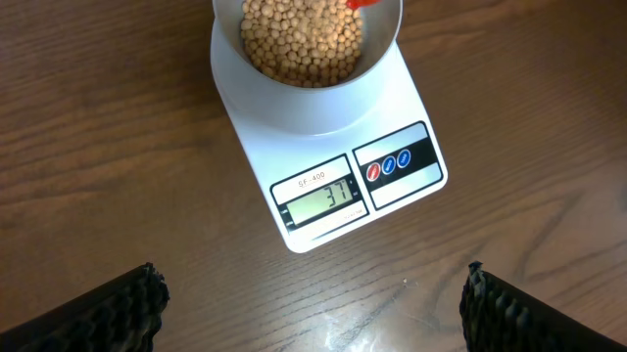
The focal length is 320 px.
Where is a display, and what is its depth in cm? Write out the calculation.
Pixel: (331, 196)
Edges: (291, 214), (348, 189)
Span in the image = sqrt((348 - 291)^2 + (214 - 189)^2) = 62 px
Real span: about 5.1 cm
Depth = focal length * real span / span in the image = 320 * 5.1 / 62 = 26.3 cm
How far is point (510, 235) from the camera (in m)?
0.297
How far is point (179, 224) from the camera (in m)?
0.261
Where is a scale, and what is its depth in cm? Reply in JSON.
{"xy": [343, 175], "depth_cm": 26.0}
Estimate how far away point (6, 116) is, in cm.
24.9
